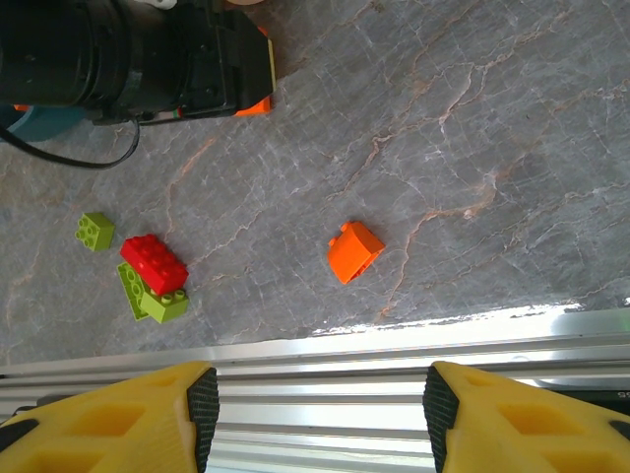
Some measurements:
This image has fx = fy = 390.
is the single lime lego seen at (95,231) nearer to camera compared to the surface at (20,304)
yes
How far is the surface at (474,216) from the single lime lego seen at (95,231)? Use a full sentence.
The single lime lego seen at (95,231) lies at a distance from the surface at (474,216) of about 38.1 cm.
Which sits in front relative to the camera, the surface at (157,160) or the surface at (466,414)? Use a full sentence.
In the comparison between the surface at (157,160) and the surface at (466,414), the closer to the camera is the surface at (466,414).
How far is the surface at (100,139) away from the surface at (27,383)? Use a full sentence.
The actual distance between the surface at (100,139) and the surface at (27,383) is close to 42.2 cm.
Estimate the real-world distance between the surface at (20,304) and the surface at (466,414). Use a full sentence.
The real-world distance between the surface at (20,304) and the surface at (466,414) is approximately 66.7 cm.
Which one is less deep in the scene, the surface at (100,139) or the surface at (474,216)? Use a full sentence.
In the depth comparison of the surface at (100,139) and the surface at (474,216), the closer one is the surface at (474,216).
